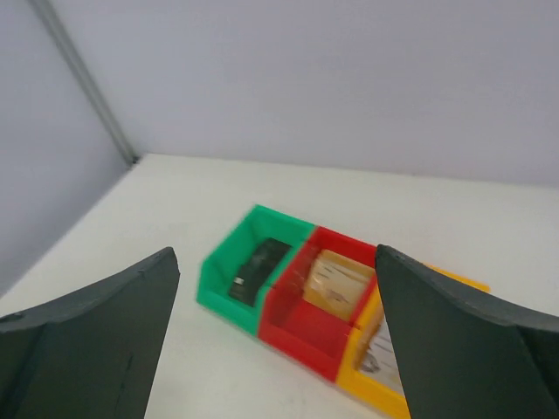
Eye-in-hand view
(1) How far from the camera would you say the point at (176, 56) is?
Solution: Somewhere near 68.9cm.
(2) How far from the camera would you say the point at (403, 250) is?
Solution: Somewhere near 55.9cm.
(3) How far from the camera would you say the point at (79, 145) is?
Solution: Somewhere near 82.9cm.
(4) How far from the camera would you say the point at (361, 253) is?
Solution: Somewhere near 49.3cm.
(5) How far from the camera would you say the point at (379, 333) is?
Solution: Somewhere near 44.2cm.
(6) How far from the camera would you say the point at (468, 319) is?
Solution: Somewhere near 7.8cm.
